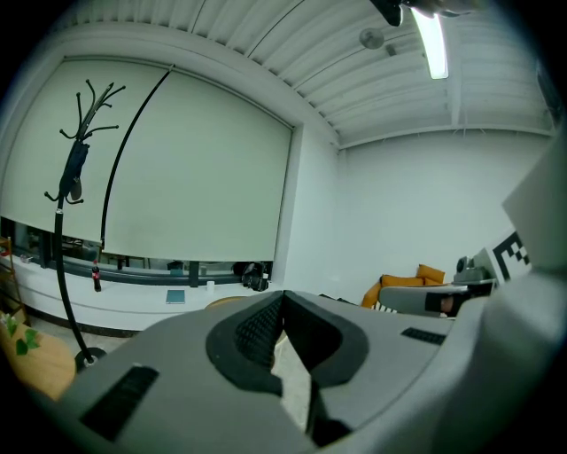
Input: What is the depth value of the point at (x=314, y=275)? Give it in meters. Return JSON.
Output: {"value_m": 1.891}
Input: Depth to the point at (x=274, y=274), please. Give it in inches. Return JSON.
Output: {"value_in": 64.8}
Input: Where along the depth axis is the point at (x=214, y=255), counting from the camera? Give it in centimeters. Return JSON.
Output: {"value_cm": 119.1}
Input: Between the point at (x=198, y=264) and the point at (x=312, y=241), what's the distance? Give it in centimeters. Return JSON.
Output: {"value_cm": 138.8}
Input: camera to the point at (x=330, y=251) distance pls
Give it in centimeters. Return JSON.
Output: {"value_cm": 213.2}
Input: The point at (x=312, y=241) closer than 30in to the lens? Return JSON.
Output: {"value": false}
